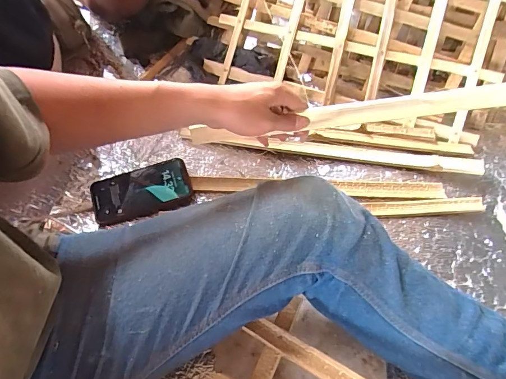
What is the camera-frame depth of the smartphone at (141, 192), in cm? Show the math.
Edges: (92, 207), (190, 180)
Actual span across the view ~ 16.8 cm
Span in the image = sqrt((190 - 92)**2 + (207 - 180)**2) = 102 px
Focal length ~ 370 px
Depth = focal length * actual span / span in the image = 370 * 16.8 / 102 = 60.9 cm
